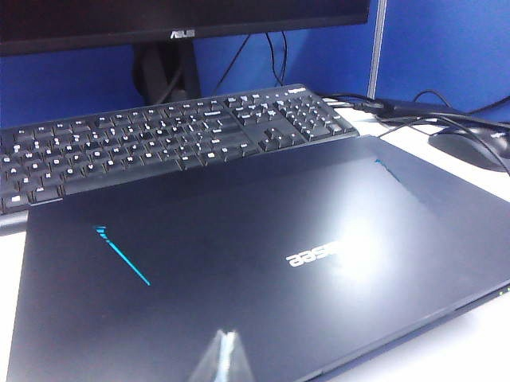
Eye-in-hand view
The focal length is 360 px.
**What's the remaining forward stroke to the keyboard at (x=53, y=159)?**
271 millimeters.

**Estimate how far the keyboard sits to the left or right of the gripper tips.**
Left: 203 millimeters.

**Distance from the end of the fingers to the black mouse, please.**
426 millimeters.

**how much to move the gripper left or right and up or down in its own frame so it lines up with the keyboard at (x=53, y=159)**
Left: 203 millimeters; down: 70 millimeters.

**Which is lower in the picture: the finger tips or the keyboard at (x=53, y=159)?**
The finger tips.

